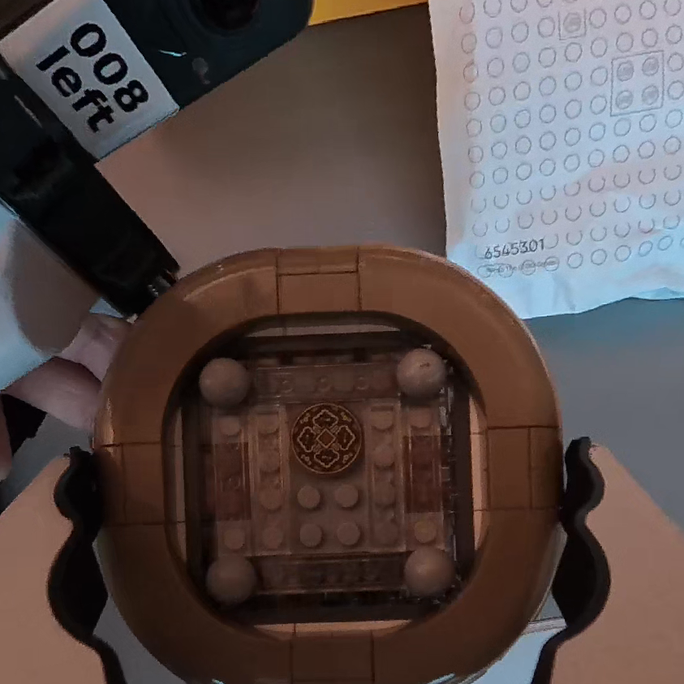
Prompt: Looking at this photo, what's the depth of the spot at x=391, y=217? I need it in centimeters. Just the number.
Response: 32.6

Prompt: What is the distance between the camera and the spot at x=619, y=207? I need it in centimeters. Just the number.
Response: 27.2

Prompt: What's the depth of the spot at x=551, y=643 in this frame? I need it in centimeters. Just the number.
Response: 7.6

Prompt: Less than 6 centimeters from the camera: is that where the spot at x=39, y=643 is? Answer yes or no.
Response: no

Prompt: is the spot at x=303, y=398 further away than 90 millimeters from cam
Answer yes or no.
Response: yes

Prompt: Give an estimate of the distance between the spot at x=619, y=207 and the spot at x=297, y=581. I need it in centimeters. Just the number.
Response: 21.0

